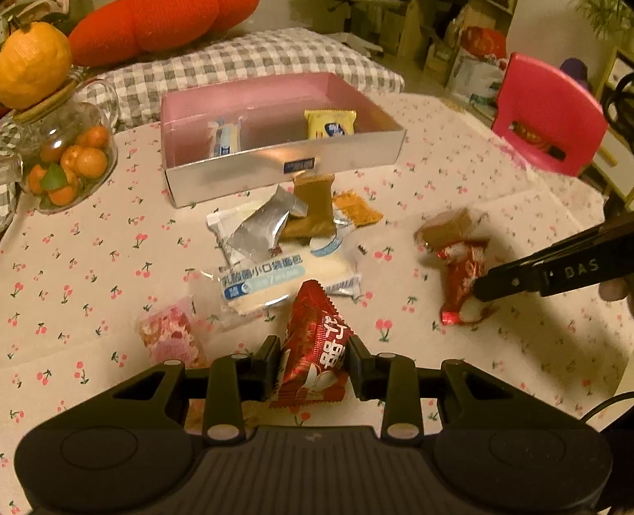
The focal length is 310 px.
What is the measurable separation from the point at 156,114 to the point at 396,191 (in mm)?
347

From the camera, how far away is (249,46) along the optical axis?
410mm

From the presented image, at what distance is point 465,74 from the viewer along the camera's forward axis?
1.396m

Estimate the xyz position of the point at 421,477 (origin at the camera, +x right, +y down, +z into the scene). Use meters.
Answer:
(0.020, 0.040, 0.043)

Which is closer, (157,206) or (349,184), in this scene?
(157,206)

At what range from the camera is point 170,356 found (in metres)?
0.161

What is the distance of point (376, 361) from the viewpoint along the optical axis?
0.107 meters

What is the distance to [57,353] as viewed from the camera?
16.6cm

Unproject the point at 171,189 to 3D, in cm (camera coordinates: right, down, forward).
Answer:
(-13.1, -6.3, 24.8)

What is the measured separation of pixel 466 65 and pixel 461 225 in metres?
1.706

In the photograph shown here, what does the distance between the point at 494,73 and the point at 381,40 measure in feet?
3.626

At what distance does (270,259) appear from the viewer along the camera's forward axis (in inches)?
8.05

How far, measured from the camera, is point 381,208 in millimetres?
289

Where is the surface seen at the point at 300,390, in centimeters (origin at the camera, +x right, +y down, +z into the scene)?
(-0.8, 6.1, 13.1)

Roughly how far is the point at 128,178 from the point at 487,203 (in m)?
0.423

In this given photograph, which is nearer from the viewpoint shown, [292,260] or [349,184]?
[292,260]

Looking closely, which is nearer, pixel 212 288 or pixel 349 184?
pixel 212 288

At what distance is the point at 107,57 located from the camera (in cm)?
30.6

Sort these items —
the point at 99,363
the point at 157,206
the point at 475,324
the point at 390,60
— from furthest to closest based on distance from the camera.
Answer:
the point at 390,60 > the point at 157,206 > the point at 475,324 > the point at 99,363

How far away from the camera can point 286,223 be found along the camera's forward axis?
22.4 cm

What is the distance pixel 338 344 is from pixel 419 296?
11.7 centimetres

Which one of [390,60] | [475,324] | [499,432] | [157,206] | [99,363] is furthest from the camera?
[390,60]

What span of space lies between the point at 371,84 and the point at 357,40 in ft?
5.303
